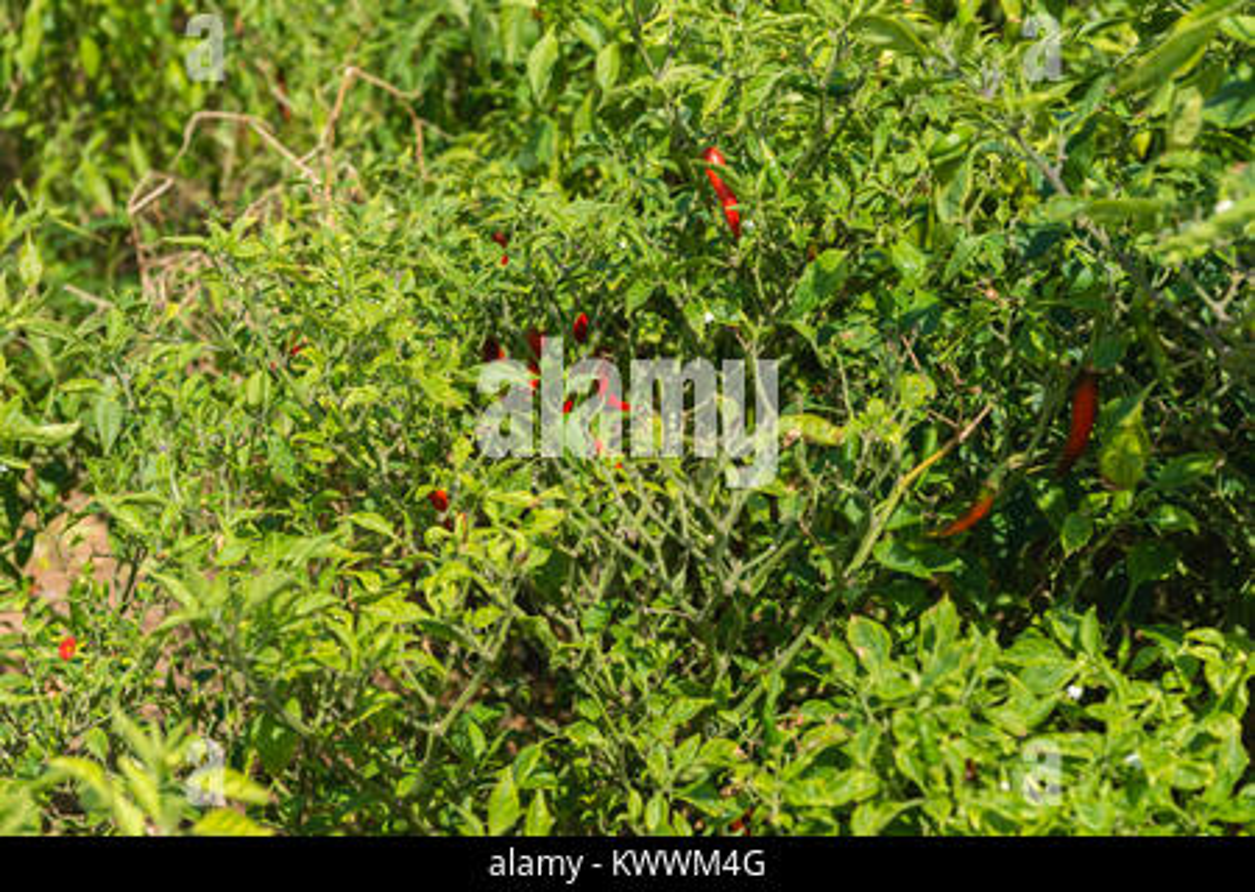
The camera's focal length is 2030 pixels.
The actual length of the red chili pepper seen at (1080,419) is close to 0.07 meters.
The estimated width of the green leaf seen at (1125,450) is 0.03 meters.
